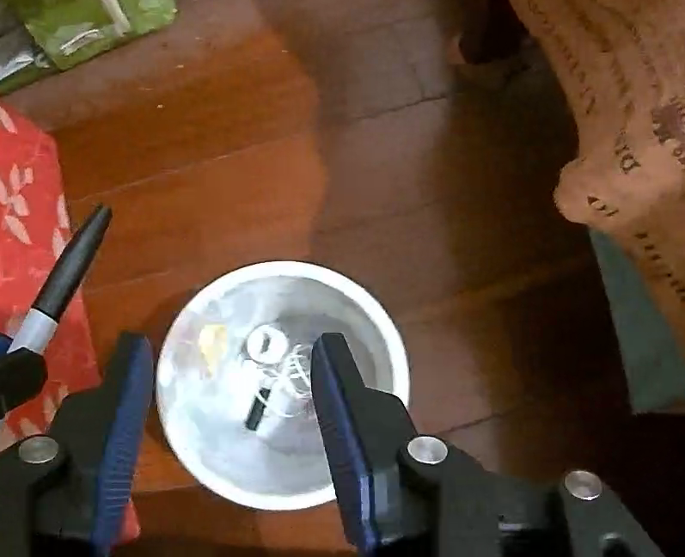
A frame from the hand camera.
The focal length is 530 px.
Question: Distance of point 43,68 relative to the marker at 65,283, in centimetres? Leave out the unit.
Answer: 62.2

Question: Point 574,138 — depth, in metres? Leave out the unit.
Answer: 0.594

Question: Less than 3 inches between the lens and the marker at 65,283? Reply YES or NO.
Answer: NO

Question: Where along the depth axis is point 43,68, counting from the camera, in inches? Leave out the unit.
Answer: 24.3

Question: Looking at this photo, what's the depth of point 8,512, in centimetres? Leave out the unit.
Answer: 5.7

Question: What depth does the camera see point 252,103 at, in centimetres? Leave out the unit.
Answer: 61.5

